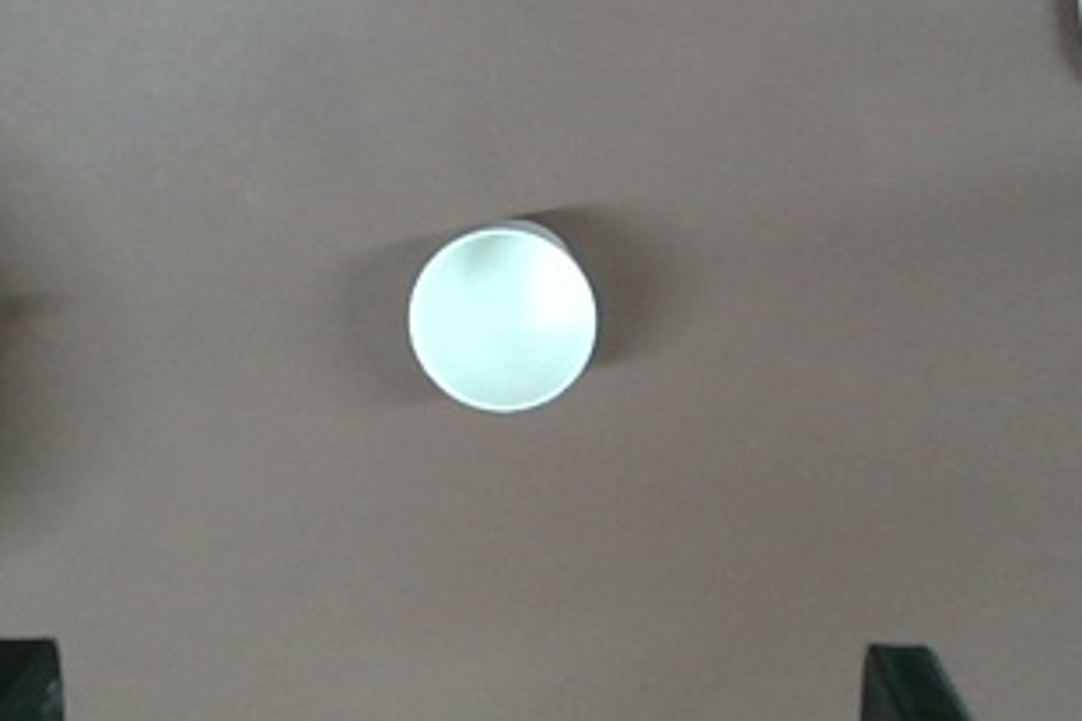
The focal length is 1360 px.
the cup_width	0.077 m
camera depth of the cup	0.578 m
